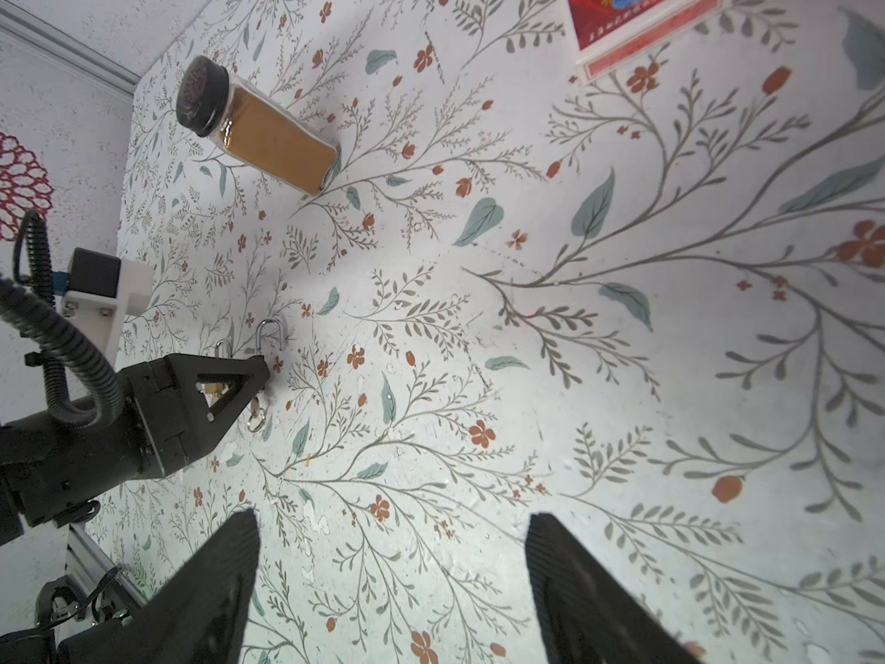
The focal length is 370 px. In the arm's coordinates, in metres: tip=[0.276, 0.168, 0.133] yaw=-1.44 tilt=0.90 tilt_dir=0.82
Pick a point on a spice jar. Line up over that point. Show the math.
Spice jar: pixel (262, 134)
Going straight down, the gripper lands at: (539, 465)
Offset right in the image ≈ -0.147 m
Offset up in the image ≈ 0.199 m
Image right, in the arm's axes = (cos(yaw), sin(yaw)) = (cos(-1.44), sin(-1.44)) = (0.130, -0.991)
Image up, in the arm's axes = (-sin(yaw), cos(yaw)) = (0.991, 0.130)
Move = offset right × image right + offset up × image up = -0.147 × (0.130, -0.991) + 0.199 × (0.991, 0.130) = (0.178, 0.172) m
Target = tip + move = (0.276, 0.168) + (0.178, 0.172) = (0.454, 0.340) m
Length of the move = √(0.178² + 0.172²) = 0.248 m
Already lined up (within 0.02 m)? 0.248 ≥ 0.02, so no
